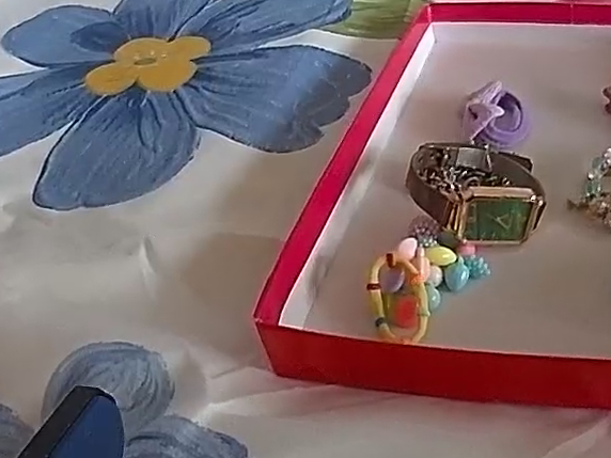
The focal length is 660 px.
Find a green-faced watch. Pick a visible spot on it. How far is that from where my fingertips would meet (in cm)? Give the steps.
Where the fingertips would meet: pixel (392, 373), depth ≈ 13.1 cm
Green-faced watch: pixel (486, 195), depth ≈ 26.0 cm
Ahead = object depth - fingertip depth = 26.0 - 13.1 = 12.9 cm
Right of the fingertips ≈ 3.7 cm
Down from the fingertips ≈ -3.7 cm
Straight-line distance = √(ahead² + right² + down²) = √(12.9² + 3.7² + (-3.7)²) = 13.9 cm
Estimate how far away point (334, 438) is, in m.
0.176
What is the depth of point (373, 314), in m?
0.244
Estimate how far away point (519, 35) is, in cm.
42.0
